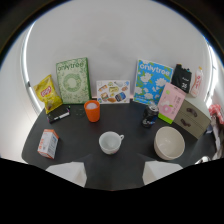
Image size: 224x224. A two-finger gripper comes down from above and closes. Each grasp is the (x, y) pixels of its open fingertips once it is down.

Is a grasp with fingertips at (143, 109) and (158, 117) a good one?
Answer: Yes

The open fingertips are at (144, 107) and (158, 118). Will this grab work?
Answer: Yes

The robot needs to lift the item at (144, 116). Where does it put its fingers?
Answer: [[142, 109], [159, 116]]

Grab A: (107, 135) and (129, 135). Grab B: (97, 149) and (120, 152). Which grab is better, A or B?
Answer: B

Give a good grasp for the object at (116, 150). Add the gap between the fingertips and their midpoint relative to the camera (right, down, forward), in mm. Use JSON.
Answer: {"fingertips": [[98, 144], [122, 144]], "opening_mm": 90, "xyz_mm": [-6, 117, 303]}

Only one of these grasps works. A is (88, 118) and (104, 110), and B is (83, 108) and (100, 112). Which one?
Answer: B

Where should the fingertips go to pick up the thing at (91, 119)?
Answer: [[83, 112], [101, 109]]

